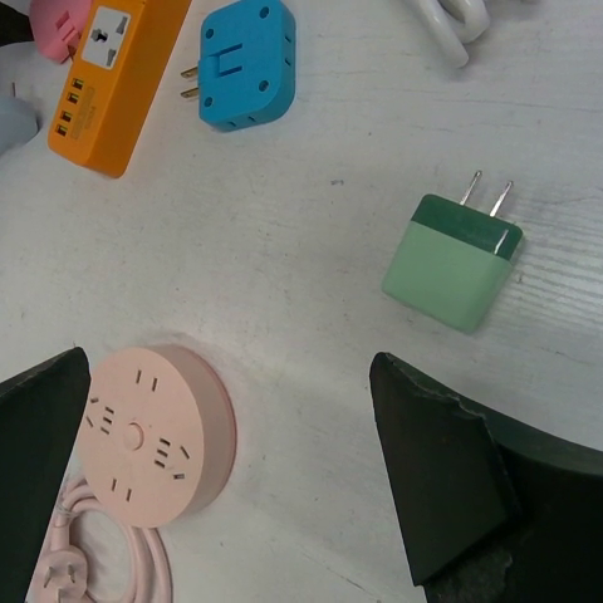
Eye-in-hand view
- Suppose a light puff of air blows the plug seen at (246, 63) slightly toward the camera's left. Do the plug seen at (246, 63) and the orange power strip seen at (130, 37) end up further apart or closer together? Answer in JSON.
- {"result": "closer together"}
- Is it false that the green adapter seen at (451, 266) is closer to the camera than the orange power strip seen at (130, 37)? Answer in JSON.
- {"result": "no"}
- Splitting the picture with one vertical line so the orange power strip seen at (130, 37) and the plug seen at (246, 63) land on different sides, which side gets the orange power strip seen at (130, 37): right or left? Answer in JSON.
- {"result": "left"}
- Looking from the bottom of the picture upward, is the plug seen at (246, 63) seen earlier than the green adapter seen at (451, 266)? Answer in JSON.
- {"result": "no"}
- From the wrist camera's view, which side of the green adapter seen at (451, 266) faces toward the gripper: right or left? Answer in JSON.
- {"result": "left"}
